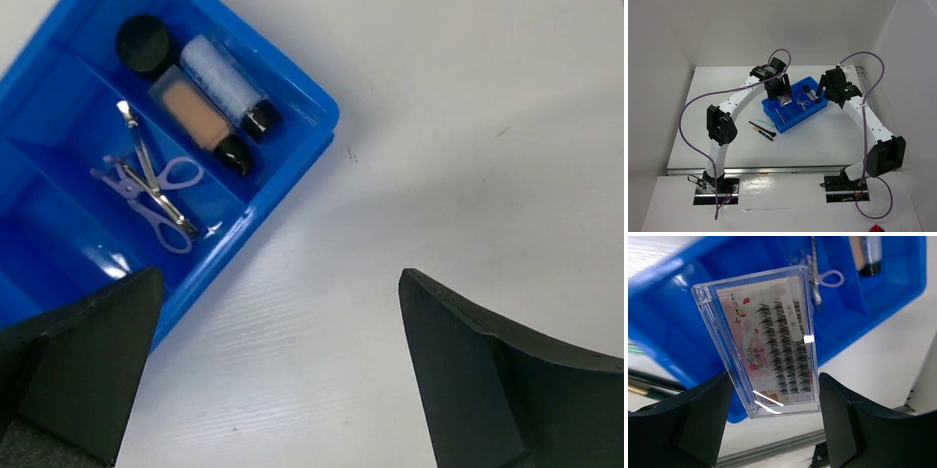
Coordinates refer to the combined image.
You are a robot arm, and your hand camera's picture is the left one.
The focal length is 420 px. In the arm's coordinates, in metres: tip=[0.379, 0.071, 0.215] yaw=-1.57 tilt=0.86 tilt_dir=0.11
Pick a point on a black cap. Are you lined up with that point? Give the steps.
Black cap: at (232, 154)
Going straight down, the gripper lands at: (319, 242)
Offset right in the picture ≈ -0.065 m
Offset up in the picture ≈ 0.069 m
Picture right, in the arm's axes = (cos(yaw), sin(yaw)) = (cos(-1.57), sin(-1.57)) = (0.001, -1.000)
Picture up, in the arm's axes = (-sin(yaw), cos(yaw)) = (1.000, 0.001)
Move = offset right × picture right + offset up × picture up = -0.065 × (0.001, -1.000) + 0.069 × (1.000, 0.001) = (0.069, 0.065) m
New position = tip + move = (0.379, 0.071) + (0.069, 0.065) = (0.448, 0.136) m
Distance to move = √(0.069² + 0.065²) = 0.095 m
Lined up (within 0.02 m)? 0.095 ≥ 0.02, so no
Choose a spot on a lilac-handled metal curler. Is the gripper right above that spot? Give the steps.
Lilac-handled metal curler: at (177, 243)
Going straight down, the gripper lands at: (319, 242)
Offset right in the picture ≈ -0.121 m
Offset up in the picture ≈ -0.002 m
Picture right, in the arm's axes = (cos(yaw), sin(yaw)) = (cos(-1.57), sin(-1.57)) = (0.001, -1.000)
Picture up, in the arm's axes = (-sin(yaw), cos(yaw)) = (1.000, 0.001)
Move = offset right × picture right + offset up × picture up = -0.121 × (0.001, -1.000) + (-0.002) × (1.000, 0.001) = (-0.002, 0.121) m
New position = tip + move = (0.379, 0.071) + (-0.002, 0.121) = (0.377, 0.192) m
Distance to move = √((-0.002)² + 0.121²) = 0.121 m
Lined up (within 0.02 m)? 0.121 ≥ 0.02, so no
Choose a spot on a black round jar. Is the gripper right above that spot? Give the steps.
Black round jar: at (143, 42)
Going straight down, the gripper lands at: (319, 242)
Offset right in the picture ≈ -0.135 m
Offset up in the picture ≈ 0.155 m
Picture right, in the arm's axes = (cos(yaw), sin(yaw)) = (cos(-1.57), sin(-1.57)) = (0.001, -1.000)
Picture up, in the arm's axes = (-sin(yaw), cos(yaw)) = (1.000, 0.001)
Move = offset right × picture right + offset up × picture up = -0.135 × (0.001, -1.000) + 0.155 × (1.000, 0.001) = (0.155, 0.135) m
New position = tip + move = (0.379, 0.071) + (0.155, 0.135) = (0.534, 0.206) m
Distance to move = √(0.155² + 0.135²) = 0.206 m
Lined up (within 0.02 m)? 0.206 ≥ 0.02, so no
